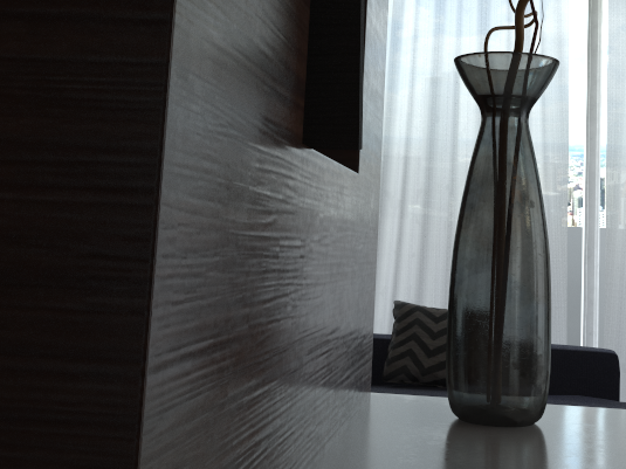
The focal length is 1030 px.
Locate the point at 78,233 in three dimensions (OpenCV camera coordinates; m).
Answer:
(-0.09, 0.00, 0.40)

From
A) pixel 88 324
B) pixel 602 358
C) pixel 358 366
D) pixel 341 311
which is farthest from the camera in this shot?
pixel 602 358

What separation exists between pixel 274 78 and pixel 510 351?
6.94 m

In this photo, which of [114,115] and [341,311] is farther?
[341,311]

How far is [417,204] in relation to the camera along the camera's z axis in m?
5.35

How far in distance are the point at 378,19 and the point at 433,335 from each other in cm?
358

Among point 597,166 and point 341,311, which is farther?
point 597,166

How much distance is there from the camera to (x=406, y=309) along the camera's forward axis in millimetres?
4646

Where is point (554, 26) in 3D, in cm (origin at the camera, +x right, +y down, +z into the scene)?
(125, -107, 521)

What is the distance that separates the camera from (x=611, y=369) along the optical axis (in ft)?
14.8

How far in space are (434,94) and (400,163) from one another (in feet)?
1.31

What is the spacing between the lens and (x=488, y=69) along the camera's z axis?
4.36 meters

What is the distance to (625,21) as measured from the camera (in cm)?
508

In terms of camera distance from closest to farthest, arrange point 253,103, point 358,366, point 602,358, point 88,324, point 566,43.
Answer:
point 88,324 < point 253,103 < point 358,366 < point 602,358 < point 566,43

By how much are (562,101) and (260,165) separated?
4848 mm

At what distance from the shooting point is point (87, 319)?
397 mm

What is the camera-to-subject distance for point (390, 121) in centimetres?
528

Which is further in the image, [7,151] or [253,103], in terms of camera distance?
[253,103]

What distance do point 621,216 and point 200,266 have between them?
16.1ft

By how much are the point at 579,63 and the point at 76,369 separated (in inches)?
204

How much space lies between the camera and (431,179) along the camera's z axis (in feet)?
17.3

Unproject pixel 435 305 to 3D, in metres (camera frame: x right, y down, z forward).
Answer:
(0.62, 0.36, 5.31)

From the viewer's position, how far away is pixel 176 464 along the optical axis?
439 mm
